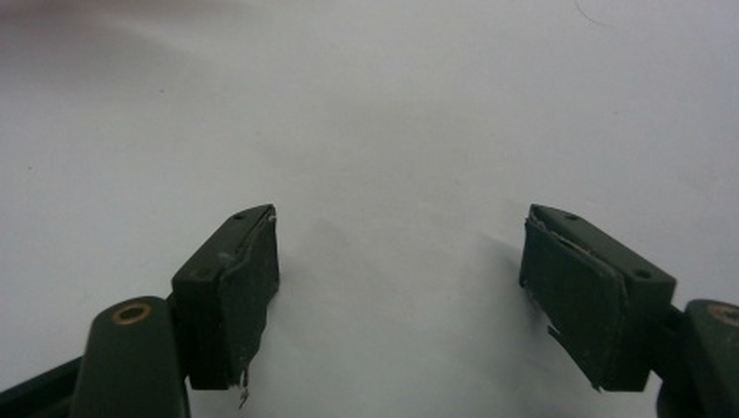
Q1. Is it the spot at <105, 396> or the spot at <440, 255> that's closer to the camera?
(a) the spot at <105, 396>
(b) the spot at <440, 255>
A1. (a) the spot at <105, 396>

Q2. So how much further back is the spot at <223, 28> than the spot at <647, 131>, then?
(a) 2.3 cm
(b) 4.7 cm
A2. (a) 2.3 cm

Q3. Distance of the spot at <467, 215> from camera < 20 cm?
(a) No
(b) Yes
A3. (b) Yes

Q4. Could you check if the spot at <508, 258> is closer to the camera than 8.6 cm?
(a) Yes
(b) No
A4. (b) No

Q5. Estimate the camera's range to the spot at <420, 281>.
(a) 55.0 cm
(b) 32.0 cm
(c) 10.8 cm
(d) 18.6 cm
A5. (c) 10.8 cm

